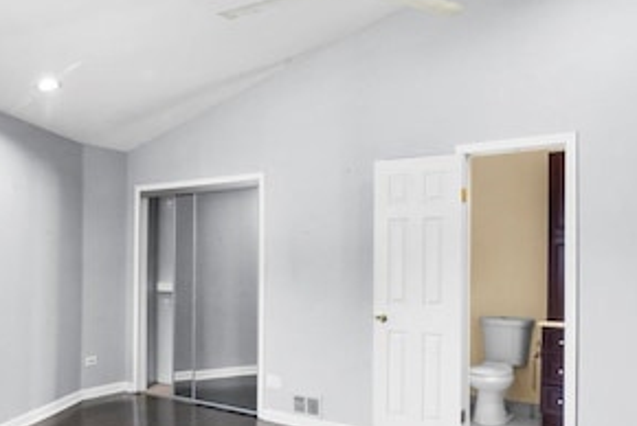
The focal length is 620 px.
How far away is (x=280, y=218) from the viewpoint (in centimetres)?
518

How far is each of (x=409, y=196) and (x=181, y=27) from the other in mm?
1955

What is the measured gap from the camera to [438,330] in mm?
4415

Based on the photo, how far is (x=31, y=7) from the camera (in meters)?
3.16

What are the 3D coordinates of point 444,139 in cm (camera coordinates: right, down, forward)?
(84, -50, 454)

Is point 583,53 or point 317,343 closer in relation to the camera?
point 583,53

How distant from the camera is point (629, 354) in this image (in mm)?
3846

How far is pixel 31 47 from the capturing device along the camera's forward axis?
3610 mm

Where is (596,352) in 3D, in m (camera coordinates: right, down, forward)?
(1.63, 0.85, 3.92)

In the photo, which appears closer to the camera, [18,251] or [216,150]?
[18,251]

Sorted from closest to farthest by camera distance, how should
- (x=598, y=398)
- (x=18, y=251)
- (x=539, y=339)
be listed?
(x=598, y=398), (x=18, y=251), (x=539, y=339)

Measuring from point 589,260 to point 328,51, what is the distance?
244cm

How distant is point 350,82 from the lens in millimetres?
4935

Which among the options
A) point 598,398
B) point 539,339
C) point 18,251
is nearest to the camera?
point 598,398

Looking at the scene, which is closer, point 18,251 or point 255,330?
point 18,251

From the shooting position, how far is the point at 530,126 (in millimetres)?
4240

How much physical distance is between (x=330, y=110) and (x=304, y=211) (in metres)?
0.82

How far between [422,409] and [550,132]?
6.64 feet

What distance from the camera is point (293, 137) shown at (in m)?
5.15

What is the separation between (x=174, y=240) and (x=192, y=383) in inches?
54.0

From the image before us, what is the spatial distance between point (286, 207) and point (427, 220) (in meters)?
1.21

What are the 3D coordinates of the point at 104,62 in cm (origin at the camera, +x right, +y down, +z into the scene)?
(-144, -99, 408)

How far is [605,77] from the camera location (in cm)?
404
